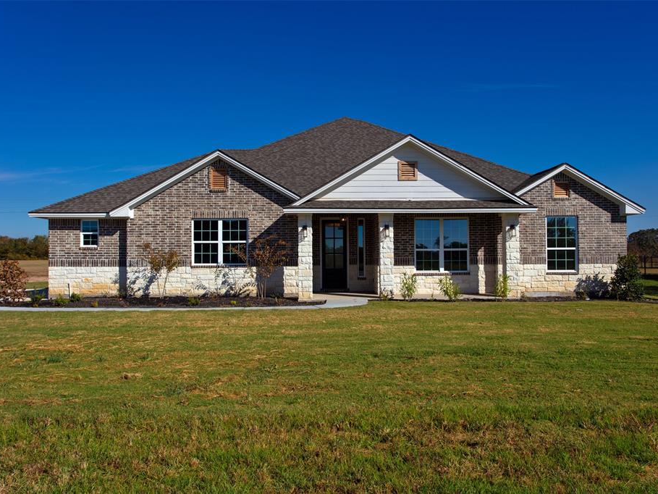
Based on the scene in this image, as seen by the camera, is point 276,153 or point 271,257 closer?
point 271,257

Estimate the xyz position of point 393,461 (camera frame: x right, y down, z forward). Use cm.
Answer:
(53, 177, 422)

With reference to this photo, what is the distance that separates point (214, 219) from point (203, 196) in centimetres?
87

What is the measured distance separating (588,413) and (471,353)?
10.0 feet

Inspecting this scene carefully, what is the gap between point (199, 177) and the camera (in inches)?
703

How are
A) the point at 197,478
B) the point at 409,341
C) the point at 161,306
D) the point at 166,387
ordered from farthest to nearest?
the point at 161,306
the point at 409,341
the point at 166,387
the point at 197,478

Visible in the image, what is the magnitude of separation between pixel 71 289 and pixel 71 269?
709mm

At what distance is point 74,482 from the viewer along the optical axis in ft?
13.0

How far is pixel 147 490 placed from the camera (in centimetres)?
384

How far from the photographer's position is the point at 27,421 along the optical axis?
17.1ft

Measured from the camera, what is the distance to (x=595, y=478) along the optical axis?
3.90m

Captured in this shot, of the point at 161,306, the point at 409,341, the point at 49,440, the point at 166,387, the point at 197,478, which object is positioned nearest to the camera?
the point at 197,478

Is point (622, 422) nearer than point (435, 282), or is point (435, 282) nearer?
point (622, 422)

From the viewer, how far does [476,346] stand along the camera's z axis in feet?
28.9

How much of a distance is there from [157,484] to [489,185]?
53.1 feet

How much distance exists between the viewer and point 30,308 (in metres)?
15.1

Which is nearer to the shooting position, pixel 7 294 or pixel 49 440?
pixel 49 440

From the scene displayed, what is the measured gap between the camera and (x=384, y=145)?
22.8 m

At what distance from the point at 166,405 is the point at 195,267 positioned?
12528 millimetres

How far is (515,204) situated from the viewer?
17.7 metres

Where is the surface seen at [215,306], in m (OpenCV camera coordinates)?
(-3.48, 1.83, 15.72)

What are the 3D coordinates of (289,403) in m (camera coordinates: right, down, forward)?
(-0.44, 1.74, 5.69)

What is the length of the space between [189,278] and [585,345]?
509 inches
